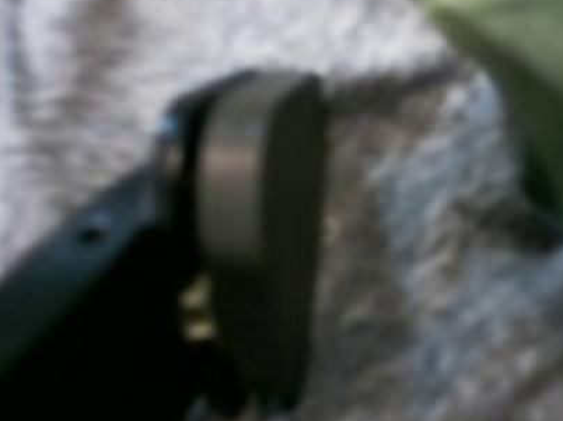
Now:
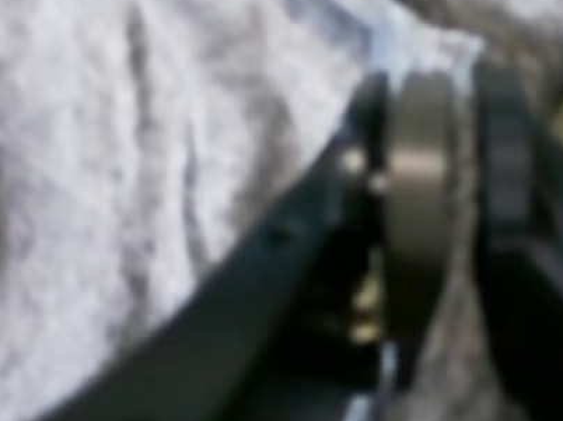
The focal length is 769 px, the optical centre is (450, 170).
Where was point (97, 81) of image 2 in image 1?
out of view
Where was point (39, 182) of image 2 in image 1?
out of view
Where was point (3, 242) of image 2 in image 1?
out of view
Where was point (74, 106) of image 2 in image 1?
out of view
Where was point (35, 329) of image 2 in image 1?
out of view
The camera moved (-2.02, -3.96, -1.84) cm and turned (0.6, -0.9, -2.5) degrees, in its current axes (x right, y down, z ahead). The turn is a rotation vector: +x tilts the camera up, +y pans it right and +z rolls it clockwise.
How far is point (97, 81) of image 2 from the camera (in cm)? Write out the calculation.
Same point in image 1: out of view, so can't triangulate
Depth by eye ~ 20.2 cm
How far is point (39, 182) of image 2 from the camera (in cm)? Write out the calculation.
Same point in image 1: out of view, so can't triangulate
Depth by eye ~ 19.8 cm
